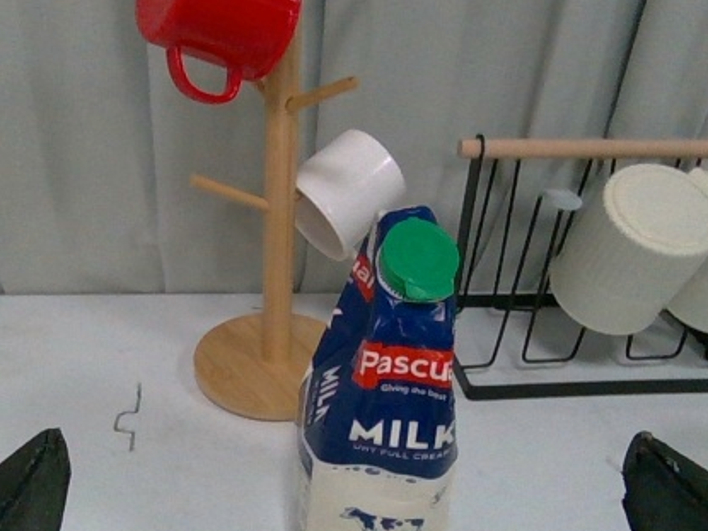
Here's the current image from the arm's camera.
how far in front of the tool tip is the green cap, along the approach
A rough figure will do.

15 cm

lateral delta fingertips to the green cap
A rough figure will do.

right by 5 cm

